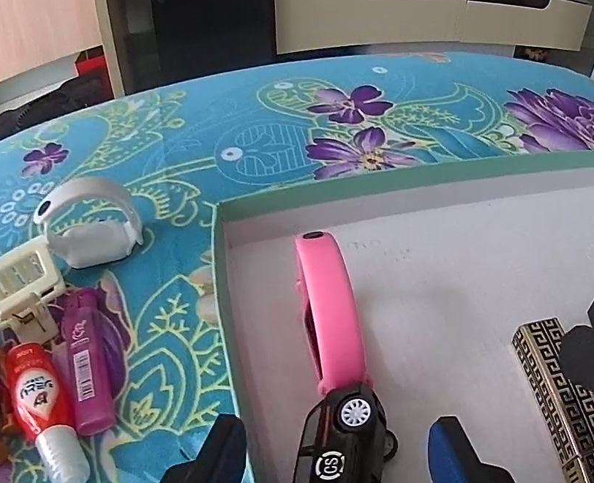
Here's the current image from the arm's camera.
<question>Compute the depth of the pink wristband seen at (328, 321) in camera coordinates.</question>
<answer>5.8 inches from the camera.</answer>
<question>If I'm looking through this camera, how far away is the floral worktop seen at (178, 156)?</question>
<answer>It's about 12.0 inches away.</answer>
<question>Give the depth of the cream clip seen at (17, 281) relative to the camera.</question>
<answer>Somewhere near 8.1 inches.</answer>
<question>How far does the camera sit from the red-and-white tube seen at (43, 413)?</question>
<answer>I'd estimate 6.2 inches.</answer>
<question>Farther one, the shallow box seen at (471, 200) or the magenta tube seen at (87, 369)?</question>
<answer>Probably the shallow box.</answer>
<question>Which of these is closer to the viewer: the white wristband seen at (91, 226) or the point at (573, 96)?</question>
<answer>The closer one is the white wristband seen at (91, 226).</answer>
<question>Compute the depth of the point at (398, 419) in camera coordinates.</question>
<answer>That's 6.5 inches.</answer>
